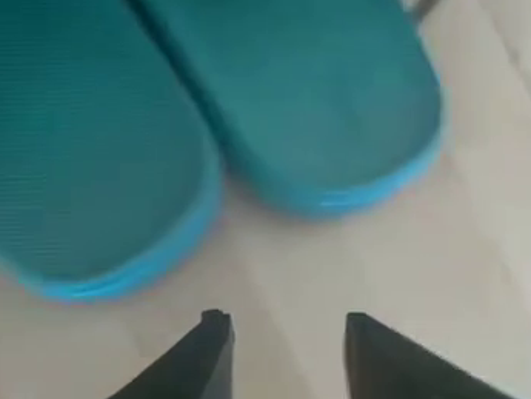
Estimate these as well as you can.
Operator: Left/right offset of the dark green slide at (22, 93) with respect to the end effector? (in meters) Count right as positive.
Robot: -0.082
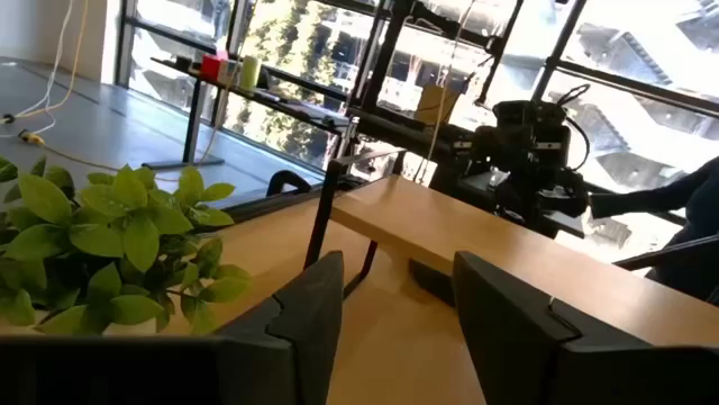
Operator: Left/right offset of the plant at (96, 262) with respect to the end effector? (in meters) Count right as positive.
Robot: -0.150
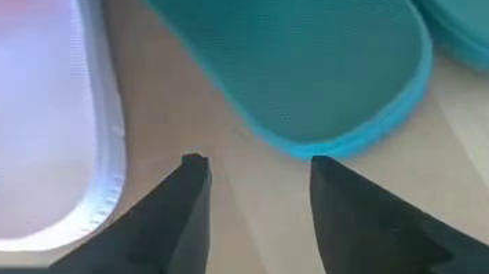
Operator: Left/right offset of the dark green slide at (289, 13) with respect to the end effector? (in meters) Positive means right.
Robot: 0.016
